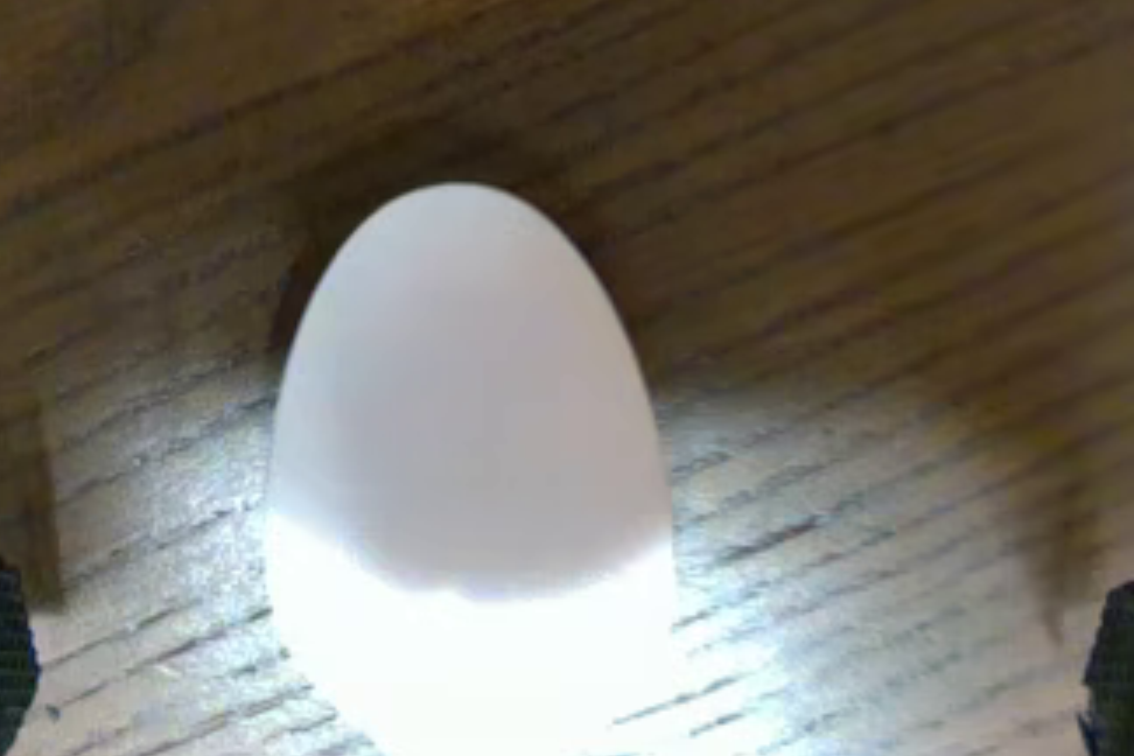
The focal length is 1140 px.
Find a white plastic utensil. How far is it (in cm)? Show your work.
Position in the image: (470, 568)
Endpoints: (267, 532), (670, 532)
Apparent span = 670 - 267 = 403 px
True span ≈ 3.3 cm
Distance = focal length × true span / apparent span = 1140 × 3.3 / 403 = 9.3 cm
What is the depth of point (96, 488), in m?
0.098
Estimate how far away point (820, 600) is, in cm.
10.1
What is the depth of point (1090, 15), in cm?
8.7
